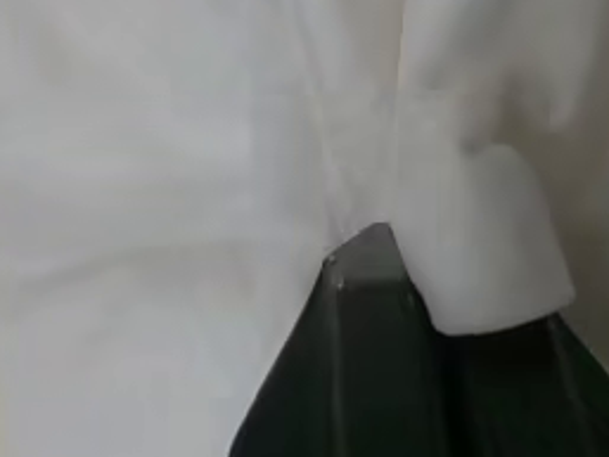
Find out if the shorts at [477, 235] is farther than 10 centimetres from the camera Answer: no
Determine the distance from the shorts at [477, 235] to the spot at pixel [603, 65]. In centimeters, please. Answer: 2.1
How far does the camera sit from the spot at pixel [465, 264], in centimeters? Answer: 7.0
